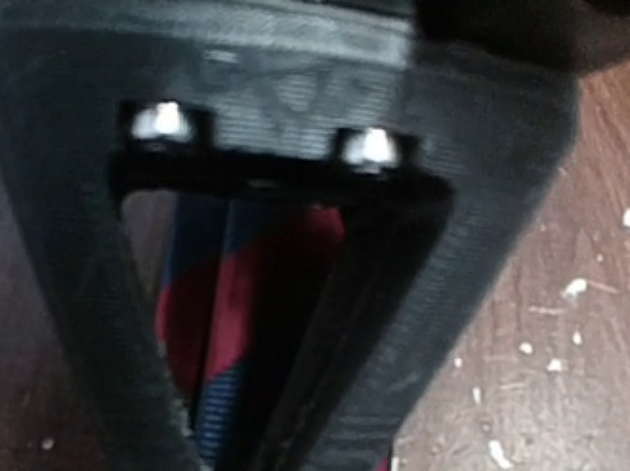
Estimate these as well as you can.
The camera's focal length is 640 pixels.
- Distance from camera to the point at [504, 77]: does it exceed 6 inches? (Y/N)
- N.
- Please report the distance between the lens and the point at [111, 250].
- 2.4 inches.
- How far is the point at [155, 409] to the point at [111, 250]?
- 0.7 inches.
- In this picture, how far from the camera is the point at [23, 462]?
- 4.2 inches.
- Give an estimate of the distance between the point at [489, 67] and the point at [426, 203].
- 0.7 inches.
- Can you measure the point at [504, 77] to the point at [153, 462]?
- 2.3 inches.
